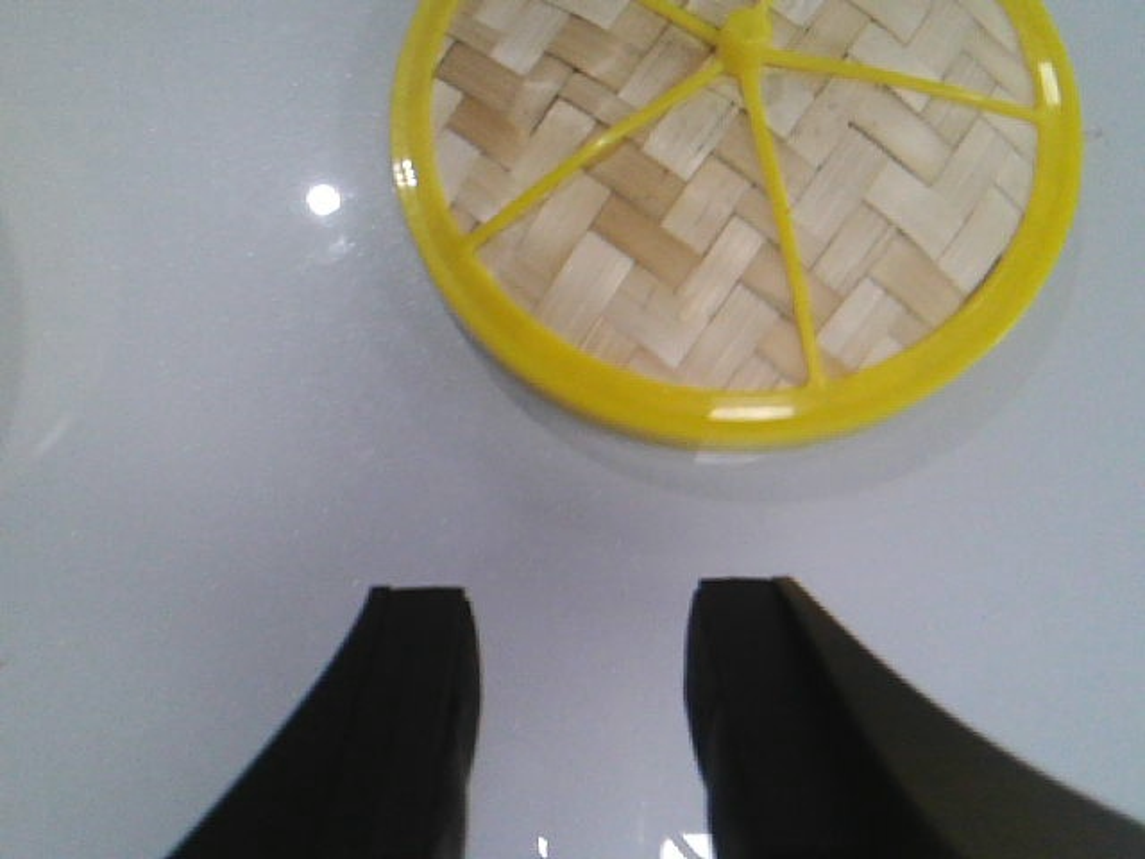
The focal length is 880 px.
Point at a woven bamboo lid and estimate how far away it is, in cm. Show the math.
Pixel: (729, 222)
Edge pixels: (412, 222), (1067, 222)
Size in pixels = 1067 - 412 = 655 px
True size ~ 20.1 cm
Depth = focal length * true size / size in pixels = 880 * 20.1 / 655 = 27.0 cm
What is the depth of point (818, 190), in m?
0.259
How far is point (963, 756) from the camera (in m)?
0.074
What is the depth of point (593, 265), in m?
0.261
